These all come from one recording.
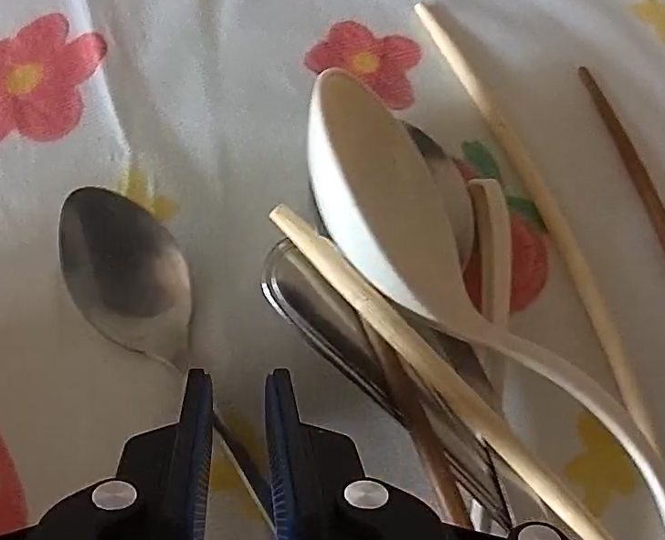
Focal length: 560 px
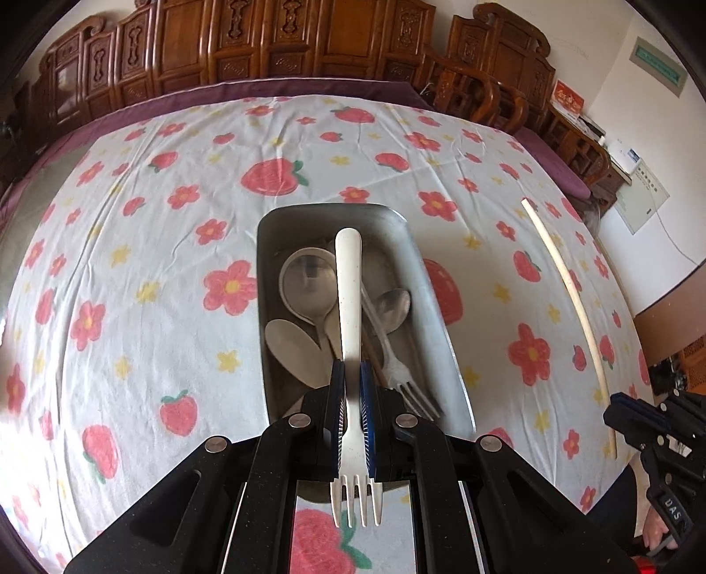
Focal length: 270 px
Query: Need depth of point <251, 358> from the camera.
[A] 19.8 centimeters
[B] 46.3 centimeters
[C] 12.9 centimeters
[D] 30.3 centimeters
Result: [A] 19.8 centimeters
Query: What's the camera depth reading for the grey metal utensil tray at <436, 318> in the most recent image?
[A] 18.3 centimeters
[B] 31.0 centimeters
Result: [A] 18.3 centimeters
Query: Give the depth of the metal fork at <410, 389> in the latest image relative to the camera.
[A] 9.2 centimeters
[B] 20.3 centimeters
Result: [B] 20.3 centimeters
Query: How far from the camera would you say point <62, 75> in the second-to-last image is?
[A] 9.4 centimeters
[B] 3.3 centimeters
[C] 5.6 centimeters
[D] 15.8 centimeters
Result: [D] 15.8 centimeters
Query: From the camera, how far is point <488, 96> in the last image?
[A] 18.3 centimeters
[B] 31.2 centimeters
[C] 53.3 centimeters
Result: [C] 53.3 centimeters
